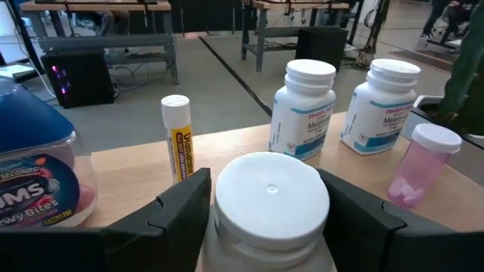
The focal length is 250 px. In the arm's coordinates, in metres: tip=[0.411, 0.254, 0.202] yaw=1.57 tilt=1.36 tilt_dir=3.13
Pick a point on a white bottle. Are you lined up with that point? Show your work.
White bottle: pixel (271, 208)
Going straight down, the gripper lands at: (266, 180)
Offset right in the picture ≈ -0.001 m
Offset up in the picture ≈ -0.029 m
Picture right, in the arm's axes = (cos(yaw), sin(yaw)) = (cos(1.57), sin(1.57)) = (0.001, 1.000)
Picture up, in the arm's axes = (-sin(yaw), cos(yaw)) = (-1.000, 0.001)
Move = offset right * picture right + offset up * picture up = -0.001 * (0.001, 1.000) + (-0.029) * (-1.000, 0.001) = (0.029, -0.001) m
New position = tip + move = (0.411, 0.254) + (0.029, -0.001) = (0.440, 0.253) m
Distance to move = sqrt(0.029^2 + (-0.001)^2) = 0.029 m
Lined up (within 0.02 m)? 0.029 >= 0.02, so no
